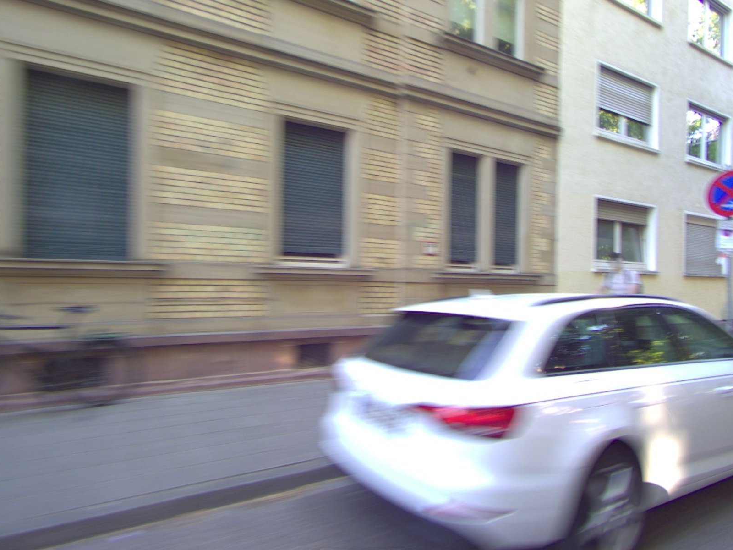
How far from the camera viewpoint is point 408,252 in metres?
6.98

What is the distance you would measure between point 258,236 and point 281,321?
44.4 inches

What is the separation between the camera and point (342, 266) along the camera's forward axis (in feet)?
20.9

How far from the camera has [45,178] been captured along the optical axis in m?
4.85

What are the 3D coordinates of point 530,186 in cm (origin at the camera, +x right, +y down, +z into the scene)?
(301, -156, 829)

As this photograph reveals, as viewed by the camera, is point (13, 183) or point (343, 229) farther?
point (343, 229)

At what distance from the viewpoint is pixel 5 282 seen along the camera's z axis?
4549 millimetres

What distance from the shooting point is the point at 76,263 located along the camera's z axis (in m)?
4.75

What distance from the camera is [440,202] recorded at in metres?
7.25

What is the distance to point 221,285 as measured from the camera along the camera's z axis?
5.65 meters

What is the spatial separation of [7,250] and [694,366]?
6.14m

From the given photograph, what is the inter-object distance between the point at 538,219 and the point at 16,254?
25.8ft

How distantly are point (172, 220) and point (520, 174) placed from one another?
600 centimetres

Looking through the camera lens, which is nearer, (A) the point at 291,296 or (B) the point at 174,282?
(B) the point at 174,282

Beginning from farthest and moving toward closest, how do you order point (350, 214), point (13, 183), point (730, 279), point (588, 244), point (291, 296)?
point (730, 279) → point (588, 244) → point (350, 214) → point (291, 296) → point (13, 183)

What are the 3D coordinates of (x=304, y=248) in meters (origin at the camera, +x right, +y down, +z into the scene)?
(-0.86, -0.36, 6.35)

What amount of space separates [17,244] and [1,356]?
3.91 ft

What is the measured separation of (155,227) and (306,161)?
2.16 m

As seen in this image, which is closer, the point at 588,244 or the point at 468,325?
the point at 468,325

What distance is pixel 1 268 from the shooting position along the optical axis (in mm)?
4503

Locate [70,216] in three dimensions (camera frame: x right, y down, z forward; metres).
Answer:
(-3.24, -0.62, 4.96)

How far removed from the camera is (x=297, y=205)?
628 cm

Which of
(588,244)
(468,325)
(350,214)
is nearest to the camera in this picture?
(468,325)
